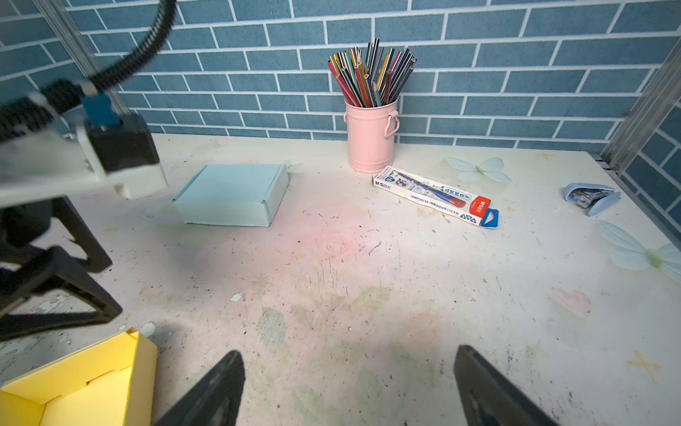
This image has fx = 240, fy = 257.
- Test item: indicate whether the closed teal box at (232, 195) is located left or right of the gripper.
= left
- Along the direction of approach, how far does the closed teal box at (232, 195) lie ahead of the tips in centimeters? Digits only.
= 29.4
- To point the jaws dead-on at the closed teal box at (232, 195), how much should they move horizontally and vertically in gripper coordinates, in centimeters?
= left by 17.4; down by 4.7
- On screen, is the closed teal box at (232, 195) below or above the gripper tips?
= above
